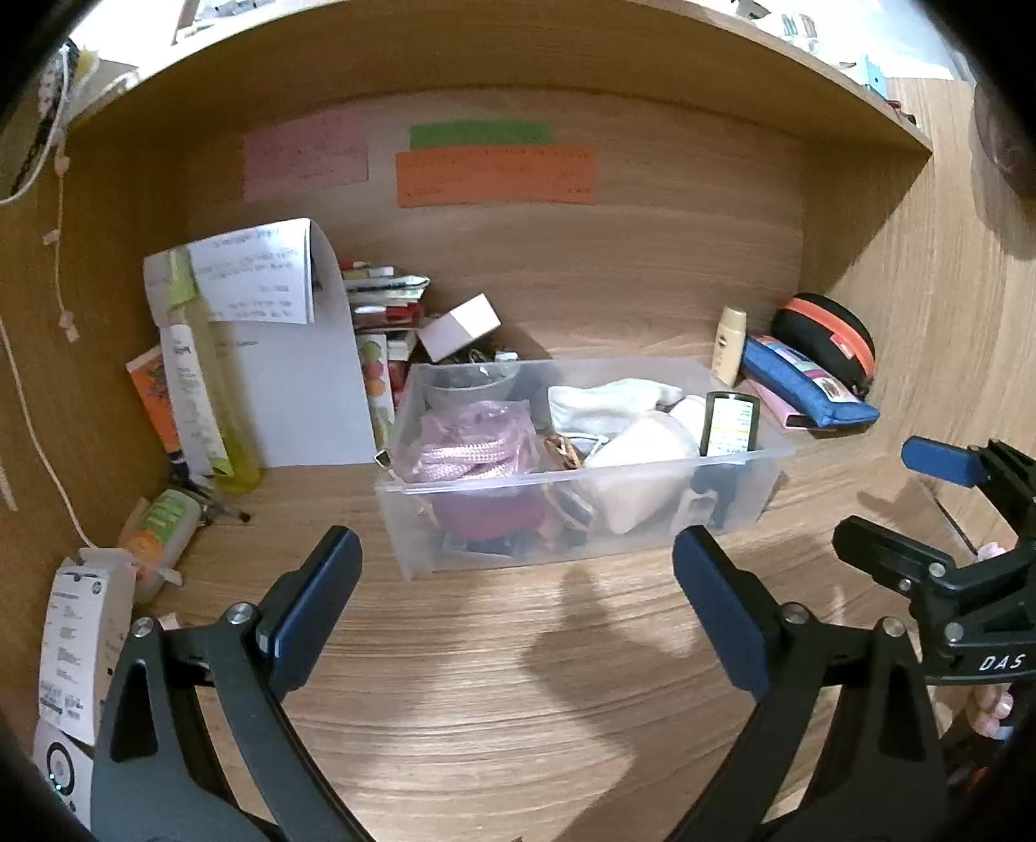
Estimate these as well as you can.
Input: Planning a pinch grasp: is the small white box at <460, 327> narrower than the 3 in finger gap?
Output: Yes.
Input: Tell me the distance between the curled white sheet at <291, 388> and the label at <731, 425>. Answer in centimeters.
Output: 33.7
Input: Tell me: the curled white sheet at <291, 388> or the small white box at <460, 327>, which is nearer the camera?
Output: curled white sheet
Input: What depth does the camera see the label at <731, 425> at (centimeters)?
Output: 23.6
